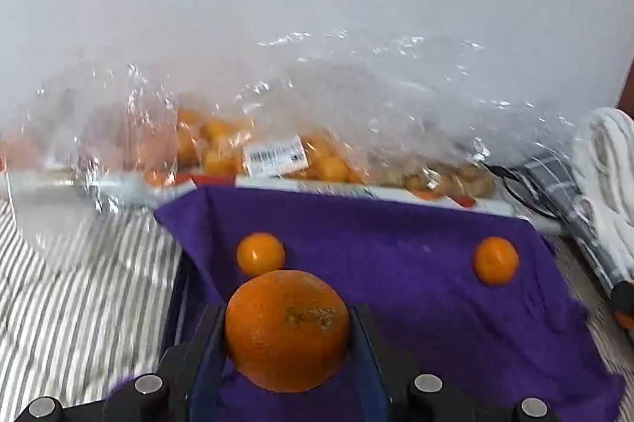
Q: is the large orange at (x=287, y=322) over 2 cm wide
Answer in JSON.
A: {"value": true}
